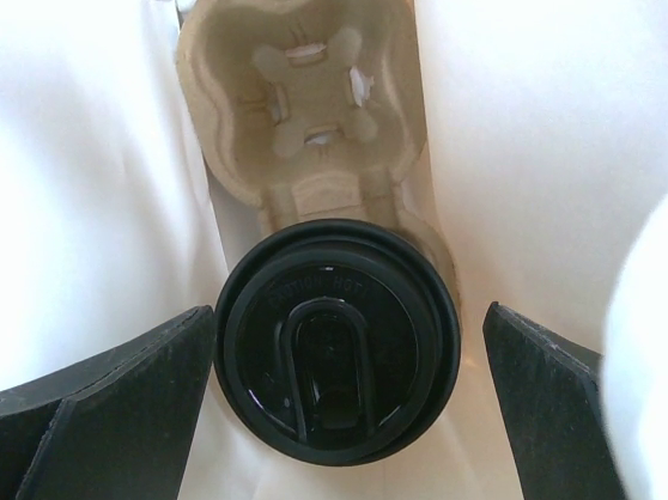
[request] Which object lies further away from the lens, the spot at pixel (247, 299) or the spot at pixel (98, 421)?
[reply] The spot at pixel (247, 299)
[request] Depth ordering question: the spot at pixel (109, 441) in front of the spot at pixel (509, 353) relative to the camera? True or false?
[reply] True
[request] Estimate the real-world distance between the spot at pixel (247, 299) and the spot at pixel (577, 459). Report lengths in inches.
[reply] 3.7 inches
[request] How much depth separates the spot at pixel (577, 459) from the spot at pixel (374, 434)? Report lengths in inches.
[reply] 2.1 inches
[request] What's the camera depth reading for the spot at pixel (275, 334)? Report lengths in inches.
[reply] 5.5 inches
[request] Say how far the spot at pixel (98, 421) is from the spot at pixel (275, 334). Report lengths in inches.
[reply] 2.5 inches
